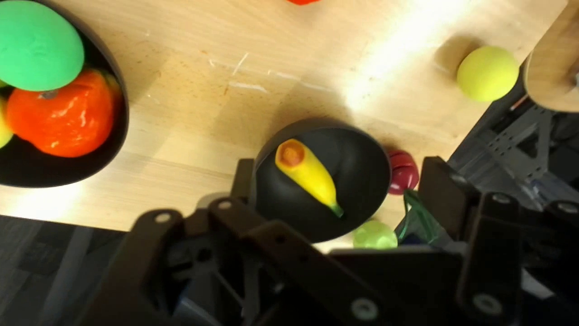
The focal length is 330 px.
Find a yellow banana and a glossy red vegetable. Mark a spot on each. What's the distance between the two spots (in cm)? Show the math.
Yellow banana: pixel (311, 174), depth ≈ 36.4 cm
Glossy red vegetable: pixel (61, 116), depth ≈ 26.6 cm
Gap in the image plane ≈ 21.2 cm
Depth gap = 36.4 − 26.6 = 9.8 cm
Distance = √(gap in the image plane² + depth gap²) = √(21.2² + 9.8²) = 23.4 cm
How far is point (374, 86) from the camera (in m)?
0.389
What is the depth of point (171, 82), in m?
0.339
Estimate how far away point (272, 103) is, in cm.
37.4
